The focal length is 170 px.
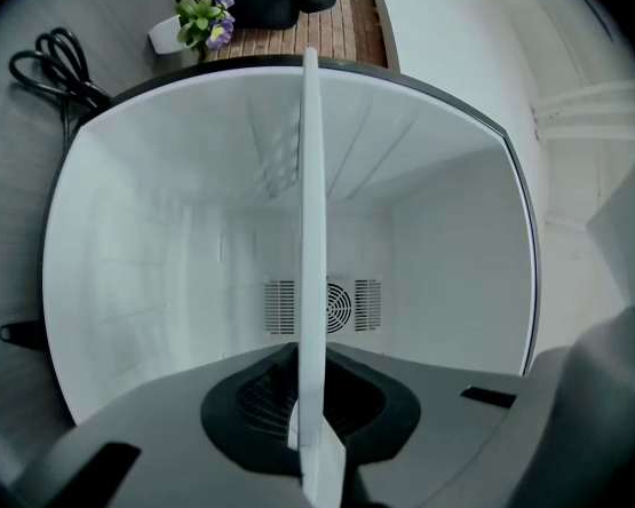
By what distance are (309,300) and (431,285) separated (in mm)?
210

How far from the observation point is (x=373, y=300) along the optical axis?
0.285 m

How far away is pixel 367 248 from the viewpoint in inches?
11.55

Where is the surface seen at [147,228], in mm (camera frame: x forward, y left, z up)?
(163, 220, 36)

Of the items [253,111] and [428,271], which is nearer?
[253,111]

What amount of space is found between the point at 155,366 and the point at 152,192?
0.237 meters

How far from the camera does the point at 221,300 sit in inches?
9.60

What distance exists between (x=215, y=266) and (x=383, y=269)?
0.926 ft

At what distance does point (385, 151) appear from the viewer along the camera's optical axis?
0.518 feet

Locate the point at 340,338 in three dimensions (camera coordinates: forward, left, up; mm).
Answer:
(267, -39, -138)

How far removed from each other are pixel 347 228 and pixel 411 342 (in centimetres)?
21.4

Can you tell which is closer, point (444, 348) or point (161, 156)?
point (161, 156)

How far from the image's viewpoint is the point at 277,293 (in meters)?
0.261

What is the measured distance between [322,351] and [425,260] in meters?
0.217

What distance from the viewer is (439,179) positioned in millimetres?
187

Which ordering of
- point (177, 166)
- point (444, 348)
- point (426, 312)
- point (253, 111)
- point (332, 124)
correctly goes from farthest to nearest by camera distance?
point (426, 312) → point (444, 348) → point (177, 166) → point (332, 124) → point (253, 111)

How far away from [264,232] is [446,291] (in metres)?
0.270

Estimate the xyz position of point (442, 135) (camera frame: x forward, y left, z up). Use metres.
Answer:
(0.125, -0.117, 0.109)

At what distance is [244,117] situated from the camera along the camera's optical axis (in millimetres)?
108

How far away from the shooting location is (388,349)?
278 mm

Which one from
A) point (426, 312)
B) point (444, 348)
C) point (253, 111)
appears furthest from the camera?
point (426, 312)

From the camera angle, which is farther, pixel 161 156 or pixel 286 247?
pixel 286 247

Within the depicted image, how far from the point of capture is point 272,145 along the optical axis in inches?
5.76
